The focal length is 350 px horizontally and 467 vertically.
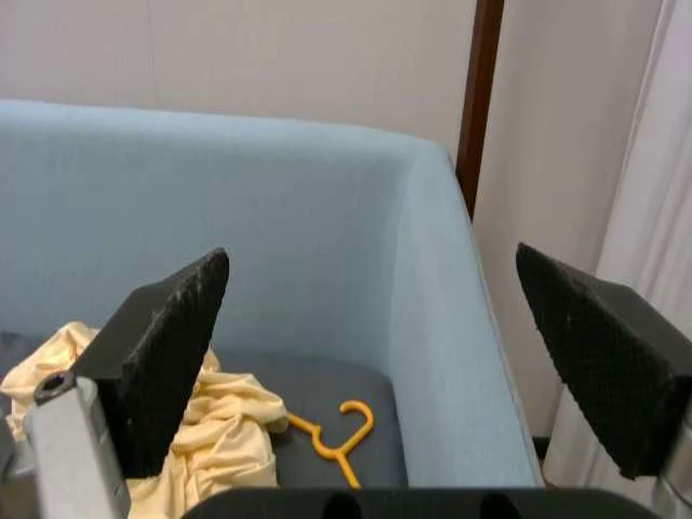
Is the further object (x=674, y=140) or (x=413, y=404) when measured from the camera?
(x=674, y=140)

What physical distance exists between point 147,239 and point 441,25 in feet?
2.36

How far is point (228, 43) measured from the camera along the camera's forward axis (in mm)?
790

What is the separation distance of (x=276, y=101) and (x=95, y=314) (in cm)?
53.5

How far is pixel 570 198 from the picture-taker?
88.8cm

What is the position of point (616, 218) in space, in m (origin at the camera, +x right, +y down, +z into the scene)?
(0.670, -0.079, 0.853)

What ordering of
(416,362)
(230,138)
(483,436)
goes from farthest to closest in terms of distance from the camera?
(230,138)
(416,362)
(483,436)

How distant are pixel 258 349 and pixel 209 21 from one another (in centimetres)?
55.8

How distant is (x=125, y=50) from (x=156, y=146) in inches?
9.85

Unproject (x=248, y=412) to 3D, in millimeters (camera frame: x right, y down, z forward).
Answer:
(-130, 154, 479)

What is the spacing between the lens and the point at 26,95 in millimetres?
831

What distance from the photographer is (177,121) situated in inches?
28.30

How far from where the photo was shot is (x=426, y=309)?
0.50 metres

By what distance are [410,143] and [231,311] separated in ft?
1.51

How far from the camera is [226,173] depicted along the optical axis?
0.70 meters

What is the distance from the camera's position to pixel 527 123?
0.84m

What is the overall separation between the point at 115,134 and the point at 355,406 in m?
0.62

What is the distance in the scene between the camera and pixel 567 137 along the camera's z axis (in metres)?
0.85

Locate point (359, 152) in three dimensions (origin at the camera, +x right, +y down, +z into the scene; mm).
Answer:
(32, -163, 700)

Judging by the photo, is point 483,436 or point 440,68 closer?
point 483,436

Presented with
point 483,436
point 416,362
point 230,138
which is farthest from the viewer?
point 230,138

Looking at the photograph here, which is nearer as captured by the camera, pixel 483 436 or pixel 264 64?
pixel 483 436

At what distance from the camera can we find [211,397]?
0.49 m
